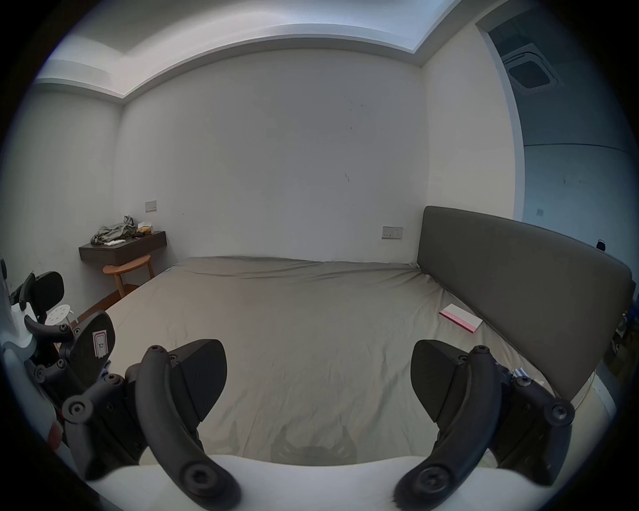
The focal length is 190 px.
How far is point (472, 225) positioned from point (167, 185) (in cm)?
228.0

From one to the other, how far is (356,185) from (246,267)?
1.001m

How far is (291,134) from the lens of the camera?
3.926 feet

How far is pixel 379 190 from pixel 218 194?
126.1 cm

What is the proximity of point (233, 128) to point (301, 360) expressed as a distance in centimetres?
158.5

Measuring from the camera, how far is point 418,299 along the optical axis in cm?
93.1

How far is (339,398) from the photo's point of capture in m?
0.417

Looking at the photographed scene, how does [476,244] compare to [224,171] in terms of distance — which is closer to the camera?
[476,244]

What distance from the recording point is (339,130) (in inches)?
47.03

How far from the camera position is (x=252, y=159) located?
48.91 inches

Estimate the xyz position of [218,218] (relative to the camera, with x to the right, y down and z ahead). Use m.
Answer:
(-0.820, -0.302, 1.365)

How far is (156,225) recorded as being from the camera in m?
1.349

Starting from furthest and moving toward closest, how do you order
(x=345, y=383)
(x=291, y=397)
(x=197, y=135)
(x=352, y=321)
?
1. (x=197, y=135)
2. (x=352, y=321)
3. (x=345, y=383)
4. (x=291, y=397)

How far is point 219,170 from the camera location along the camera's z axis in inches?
49.22

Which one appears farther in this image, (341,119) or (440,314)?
(341,119)

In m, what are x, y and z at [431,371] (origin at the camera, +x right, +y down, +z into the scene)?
(0.054, 0.056, 0.070)

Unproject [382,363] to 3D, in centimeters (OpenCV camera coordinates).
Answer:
(20.7, 35.5, 53.5)

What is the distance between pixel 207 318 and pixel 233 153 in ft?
3.915

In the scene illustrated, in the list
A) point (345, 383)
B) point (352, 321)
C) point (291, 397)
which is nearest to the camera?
point (291, 397)

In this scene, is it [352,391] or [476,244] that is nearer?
[352,391]

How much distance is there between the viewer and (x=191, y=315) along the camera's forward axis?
27.72 inches

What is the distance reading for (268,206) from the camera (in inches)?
53.34

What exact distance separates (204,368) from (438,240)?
139.1 centimetres
